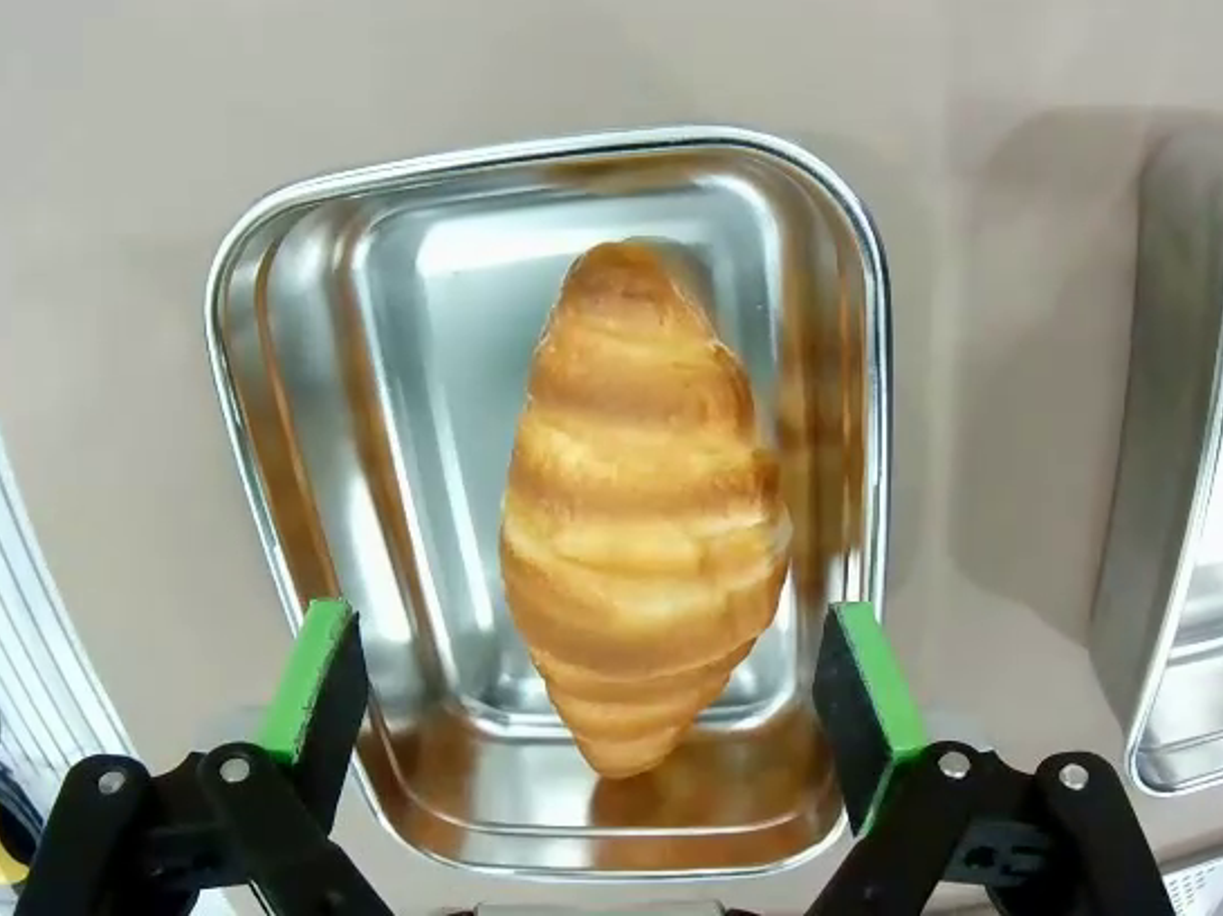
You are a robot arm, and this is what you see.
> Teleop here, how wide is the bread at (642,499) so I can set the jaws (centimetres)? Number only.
6.4
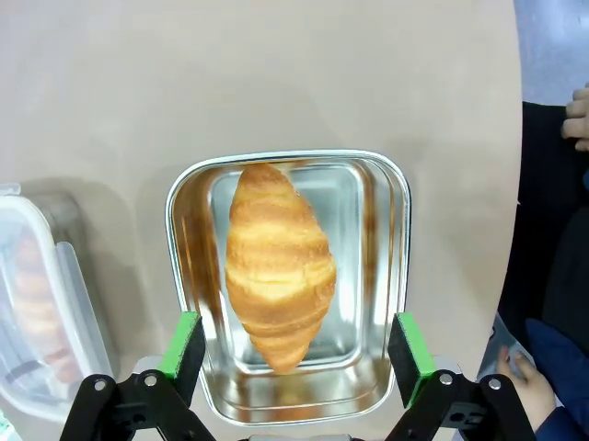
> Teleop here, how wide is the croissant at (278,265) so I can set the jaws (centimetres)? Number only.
6.5
